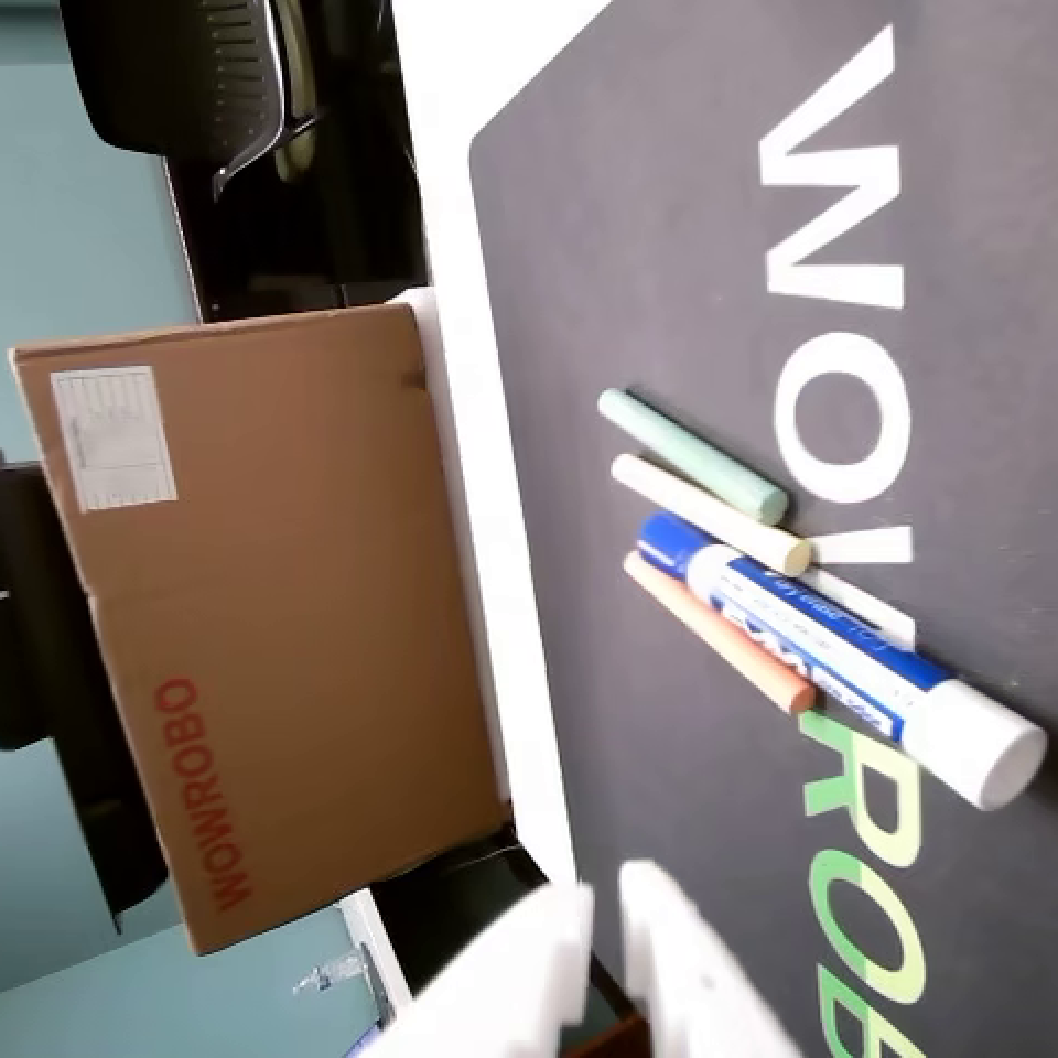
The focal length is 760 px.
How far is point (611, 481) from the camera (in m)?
0.274
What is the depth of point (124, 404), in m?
0.418
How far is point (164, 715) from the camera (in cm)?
45.6
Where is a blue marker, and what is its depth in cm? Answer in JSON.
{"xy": [843, 662], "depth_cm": 16.4}
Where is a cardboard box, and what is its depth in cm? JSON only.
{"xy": [252, 640], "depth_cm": 47.3}
